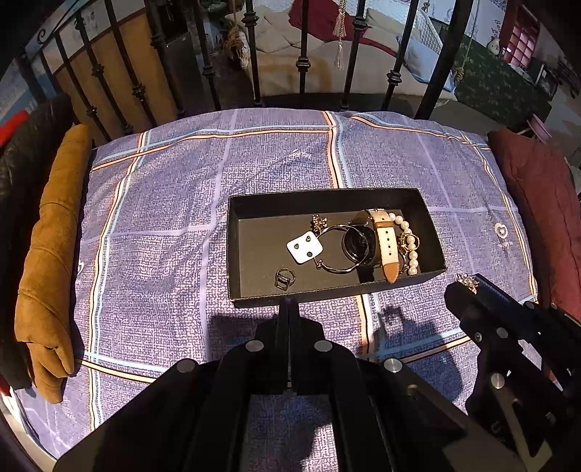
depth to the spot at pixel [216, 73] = 125.3 cm
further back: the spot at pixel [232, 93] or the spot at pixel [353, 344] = the spot at pixel [232, 93]
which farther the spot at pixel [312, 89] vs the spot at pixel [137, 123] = the spot at pixel [312, 89]
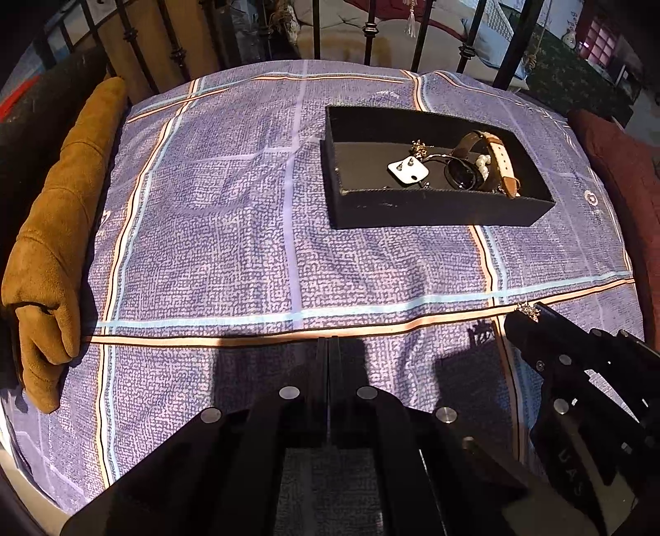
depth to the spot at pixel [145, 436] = 11.3 cm
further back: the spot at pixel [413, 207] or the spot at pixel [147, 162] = the spot at pixel [147, 162]
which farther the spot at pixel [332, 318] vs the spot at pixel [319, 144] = the spot at pixel [319, 144]
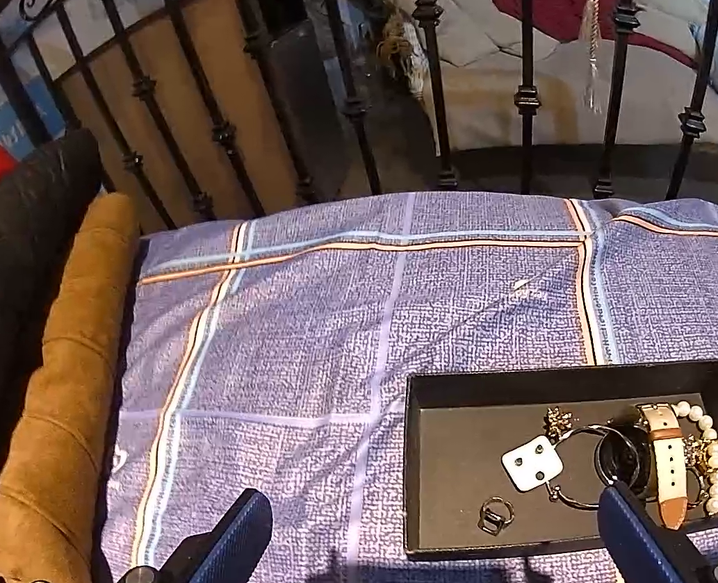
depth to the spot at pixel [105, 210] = 40.5 cm
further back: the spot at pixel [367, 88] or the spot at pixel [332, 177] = the spot at pixel [367, 88]
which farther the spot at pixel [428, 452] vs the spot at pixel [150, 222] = the spot at pixel [150, 222]
